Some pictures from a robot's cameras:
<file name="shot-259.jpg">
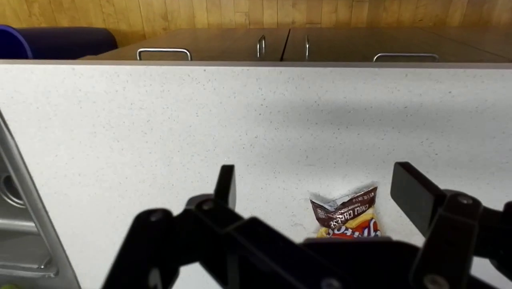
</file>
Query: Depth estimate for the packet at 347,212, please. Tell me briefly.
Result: Around 492 millimeters.
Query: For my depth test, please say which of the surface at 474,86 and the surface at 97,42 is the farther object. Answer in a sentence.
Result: That would be the surface at 97,42.
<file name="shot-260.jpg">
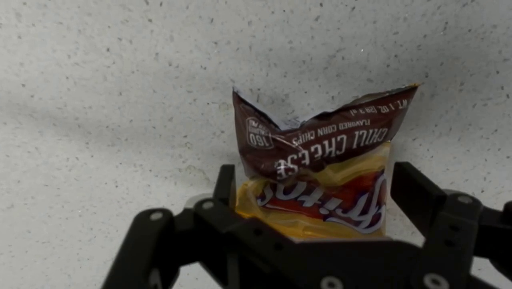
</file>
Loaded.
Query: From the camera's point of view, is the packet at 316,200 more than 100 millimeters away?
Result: Yes
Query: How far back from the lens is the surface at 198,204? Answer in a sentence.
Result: It's about 116 millimeters away.
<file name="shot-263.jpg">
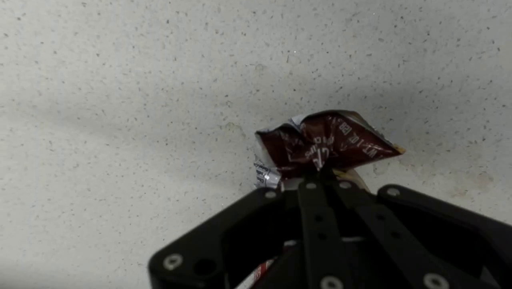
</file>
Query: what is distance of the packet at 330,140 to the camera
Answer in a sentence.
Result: That's 147 millimeters.
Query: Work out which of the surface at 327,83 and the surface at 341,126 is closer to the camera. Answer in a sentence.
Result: It looks like the surface at 341,126 is nearer.
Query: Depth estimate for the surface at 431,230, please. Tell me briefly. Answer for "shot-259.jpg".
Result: Around 92 millimeters.
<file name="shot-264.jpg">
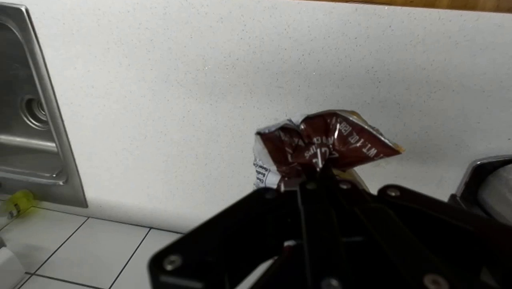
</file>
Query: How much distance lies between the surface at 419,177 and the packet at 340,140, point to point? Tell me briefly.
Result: approx 550 millimeters
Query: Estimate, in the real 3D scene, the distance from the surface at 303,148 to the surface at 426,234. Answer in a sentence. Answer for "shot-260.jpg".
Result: They're about 70 millimeters apart.
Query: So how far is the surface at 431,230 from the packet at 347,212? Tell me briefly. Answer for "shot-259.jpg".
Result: Estimated: 420 millimeters.
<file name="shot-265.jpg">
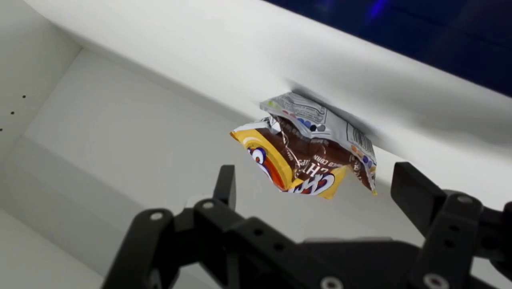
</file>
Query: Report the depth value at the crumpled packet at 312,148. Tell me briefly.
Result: Roughly 229 millimeters.
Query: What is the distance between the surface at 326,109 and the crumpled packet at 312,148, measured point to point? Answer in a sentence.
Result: It's about 37 millimeters.
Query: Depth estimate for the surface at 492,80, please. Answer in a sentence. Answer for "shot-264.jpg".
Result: The depth is 505 millimeters.
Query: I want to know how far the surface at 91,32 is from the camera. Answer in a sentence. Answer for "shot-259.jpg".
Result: It's about 1298 millimeters away.
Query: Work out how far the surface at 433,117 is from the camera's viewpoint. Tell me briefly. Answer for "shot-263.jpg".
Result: Depth: 250 millimeters.
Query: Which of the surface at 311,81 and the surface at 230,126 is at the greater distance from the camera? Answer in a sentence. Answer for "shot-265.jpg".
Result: The farther one is the surface at 230,126.
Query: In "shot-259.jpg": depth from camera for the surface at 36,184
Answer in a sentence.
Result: The camera is 580 millimeters from the surface at 36,184.
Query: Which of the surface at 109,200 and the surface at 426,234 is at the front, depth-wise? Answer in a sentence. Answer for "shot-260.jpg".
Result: Pretty sure it's the surface at 426,234.
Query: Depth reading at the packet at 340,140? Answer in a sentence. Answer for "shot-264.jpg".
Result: It's roughly 148 millimeters from the lens.
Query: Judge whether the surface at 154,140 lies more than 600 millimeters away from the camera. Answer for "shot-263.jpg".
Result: No
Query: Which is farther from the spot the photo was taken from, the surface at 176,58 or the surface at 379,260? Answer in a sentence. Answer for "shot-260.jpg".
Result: The surface at 176,58 is more distant.
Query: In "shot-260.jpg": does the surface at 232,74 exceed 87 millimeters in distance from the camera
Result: Yes
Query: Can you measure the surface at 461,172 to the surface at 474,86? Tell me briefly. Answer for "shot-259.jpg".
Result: Roughly 133 millimeters.
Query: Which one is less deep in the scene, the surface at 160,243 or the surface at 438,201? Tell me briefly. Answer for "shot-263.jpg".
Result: the surface at 438,201
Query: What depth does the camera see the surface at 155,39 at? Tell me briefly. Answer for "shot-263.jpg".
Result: Approximately 232 millimeters.
